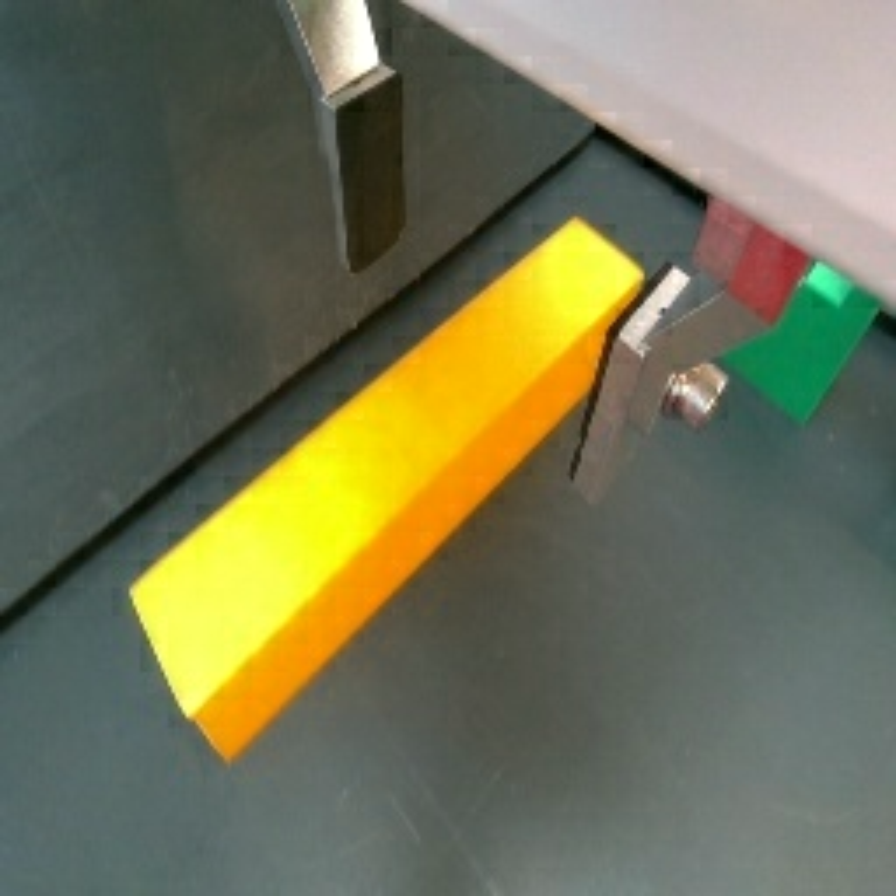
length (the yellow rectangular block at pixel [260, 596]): 19.6cm
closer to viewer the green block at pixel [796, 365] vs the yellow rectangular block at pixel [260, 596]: The yellow rectangular block
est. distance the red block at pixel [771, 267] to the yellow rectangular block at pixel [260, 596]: 13.6cm
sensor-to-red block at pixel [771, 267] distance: 9.0cm
